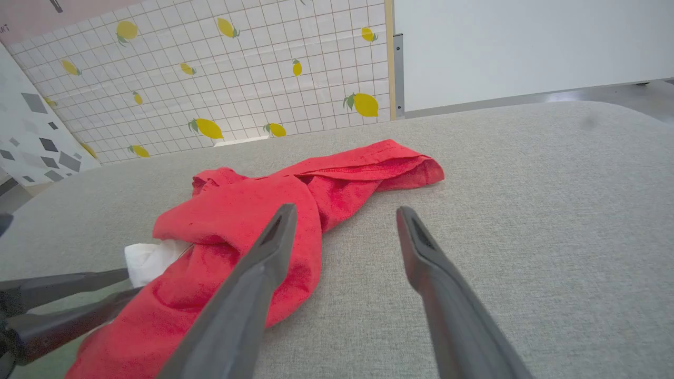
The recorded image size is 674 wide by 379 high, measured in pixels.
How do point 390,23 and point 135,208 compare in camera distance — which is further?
point 390,23

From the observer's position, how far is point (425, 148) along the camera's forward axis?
334 millimetres

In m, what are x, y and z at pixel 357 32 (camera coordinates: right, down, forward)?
(0.061, -0.471, 0.781)

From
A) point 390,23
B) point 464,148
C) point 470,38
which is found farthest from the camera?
point 470,38

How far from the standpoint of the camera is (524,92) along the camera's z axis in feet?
3.442

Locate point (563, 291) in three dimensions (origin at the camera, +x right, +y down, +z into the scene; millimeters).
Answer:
(156, 72, 174)

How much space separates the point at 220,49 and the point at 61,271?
77.6 centimetres

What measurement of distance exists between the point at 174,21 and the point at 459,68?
39.51 inches

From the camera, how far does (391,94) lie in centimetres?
89.5

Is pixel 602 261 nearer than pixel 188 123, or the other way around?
pixel 602 261

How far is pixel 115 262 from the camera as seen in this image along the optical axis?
0.262 meters

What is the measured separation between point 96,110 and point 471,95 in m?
1.486

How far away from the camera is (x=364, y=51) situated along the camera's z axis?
0.814 m

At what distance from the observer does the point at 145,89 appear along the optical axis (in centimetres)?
90.6

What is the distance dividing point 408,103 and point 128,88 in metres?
1.069

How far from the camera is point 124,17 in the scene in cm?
76.4

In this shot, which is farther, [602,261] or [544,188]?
[544,188]

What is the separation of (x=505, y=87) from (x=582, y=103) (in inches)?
30.50

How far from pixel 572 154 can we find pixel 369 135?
248 millimetres

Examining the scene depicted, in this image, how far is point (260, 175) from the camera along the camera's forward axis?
0.345 m

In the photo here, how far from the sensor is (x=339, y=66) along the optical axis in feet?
2.766

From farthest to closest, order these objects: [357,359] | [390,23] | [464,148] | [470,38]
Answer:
[470,38]
[390,23]
[464,148]
[357,359]

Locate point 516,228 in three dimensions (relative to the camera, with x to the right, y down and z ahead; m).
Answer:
(0.151, 0.034, 0.217)
